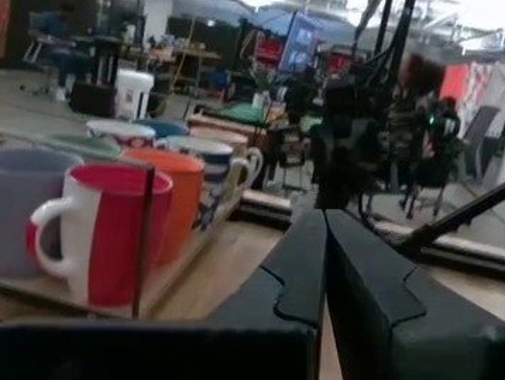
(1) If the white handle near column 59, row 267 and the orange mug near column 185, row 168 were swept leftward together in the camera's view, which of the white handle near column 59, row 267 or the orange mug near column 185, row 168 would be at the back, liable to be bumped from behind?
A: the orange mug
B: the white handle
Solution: A
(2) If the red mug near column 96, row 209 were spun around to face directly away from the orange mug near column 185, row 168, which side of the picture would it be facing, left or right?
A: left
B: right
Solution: A
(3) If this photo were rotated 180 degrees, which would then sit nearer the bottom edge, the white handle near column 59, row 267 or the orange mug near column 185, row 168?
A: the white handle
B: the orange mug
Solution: B
